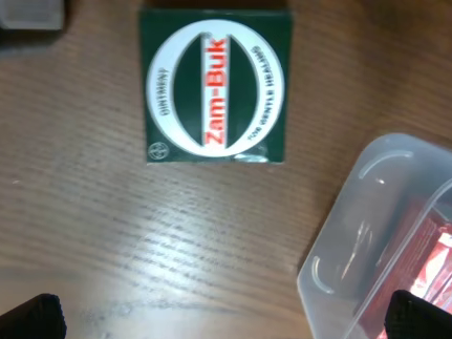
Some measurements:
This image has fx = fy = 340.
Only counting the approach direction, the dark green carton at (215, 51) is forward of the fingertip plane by 0.072 m.
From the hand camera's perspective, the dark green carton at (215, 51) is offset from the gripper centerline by 0.062 m up.
